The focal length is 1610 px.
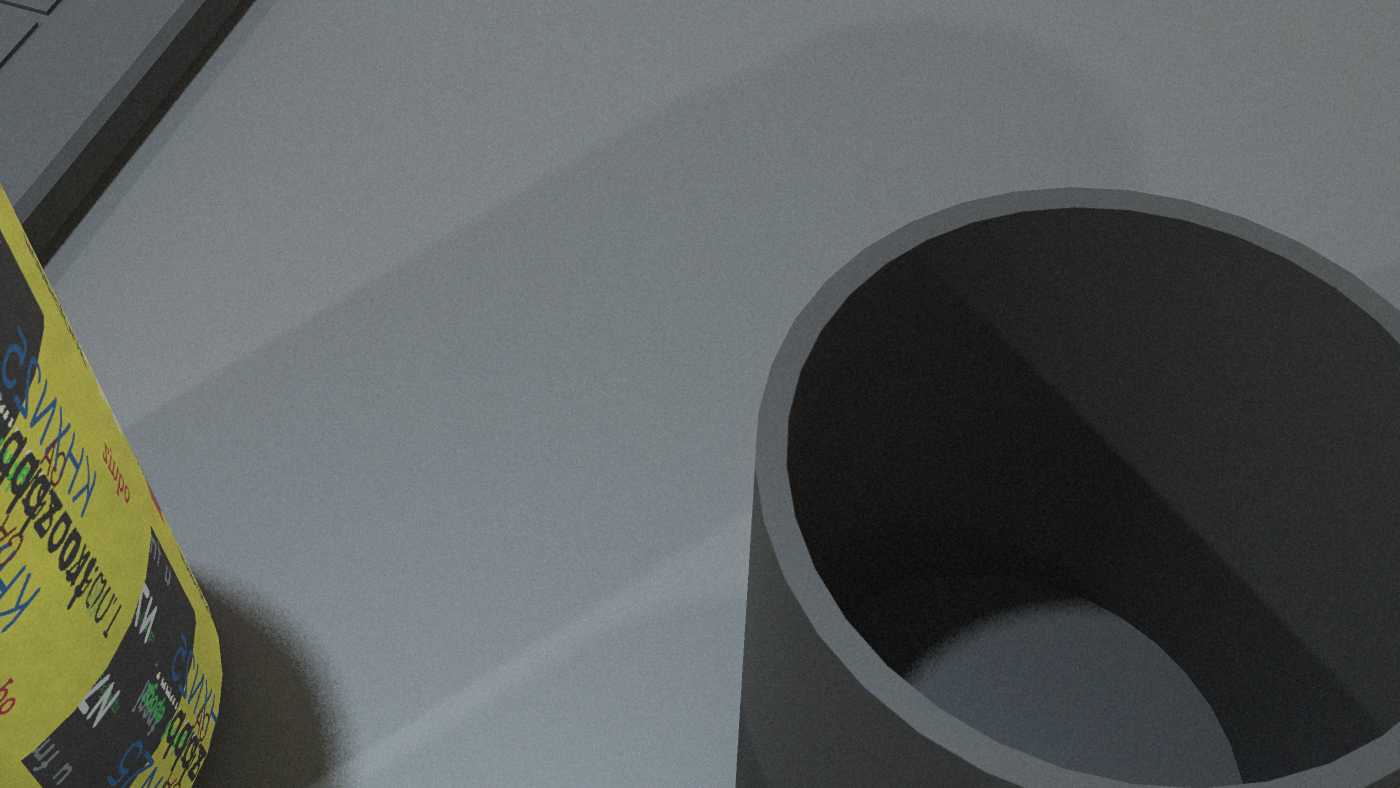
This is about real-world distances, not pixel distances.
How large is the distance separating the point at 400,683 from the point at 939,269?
0.344 feet

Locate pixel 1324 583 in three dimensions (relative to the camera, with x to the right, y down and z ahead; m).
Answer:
(0.074, 0.022, 0.190)

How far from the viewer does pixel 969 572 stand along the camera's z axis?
23.9 centimetres

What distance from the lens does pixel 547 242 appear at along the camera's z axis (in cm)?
28.3

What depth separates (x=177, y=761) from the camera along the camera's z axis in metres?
0.211

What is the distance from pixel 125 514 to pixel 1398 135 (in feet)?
0.774

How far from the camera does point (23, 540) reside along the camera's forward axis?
0.163 meters

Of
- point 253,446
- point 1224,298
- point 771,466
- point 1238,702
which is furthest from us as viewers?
point 253,446

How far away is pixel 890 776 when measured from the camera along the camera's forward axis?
0.149m

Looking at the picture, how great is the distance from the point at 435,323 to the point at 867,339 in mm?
113

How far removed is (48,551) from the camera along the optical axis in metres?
0.168

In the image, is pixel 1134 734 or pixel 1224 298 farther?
pixel 1134 734

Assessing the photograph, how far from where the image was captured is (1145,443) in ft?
0.673

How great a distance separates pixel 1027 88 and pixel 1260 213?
0.163ft

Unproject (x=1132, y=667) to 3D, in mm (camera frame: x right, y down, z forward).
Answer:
(62, 39, 231)

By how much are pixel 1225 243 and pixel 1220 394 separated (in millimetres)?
24

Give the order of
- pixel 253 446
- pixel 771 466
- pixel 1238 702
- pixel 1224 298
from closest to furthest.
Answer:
pixel 771 466 → pixel 1224 298 → pixel 1238 702 → pixel 253 446

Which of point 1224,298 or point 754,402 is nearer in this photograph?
point 1224,298

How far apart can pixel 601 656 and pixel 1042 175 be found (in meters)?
0.124

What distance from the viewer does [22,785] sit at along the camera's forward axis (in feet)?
0.599

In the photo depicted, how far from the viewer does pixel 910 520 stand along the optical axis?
22.3cm

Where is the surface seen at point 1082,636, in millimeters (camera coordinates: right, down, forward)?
(55, 35, 234)
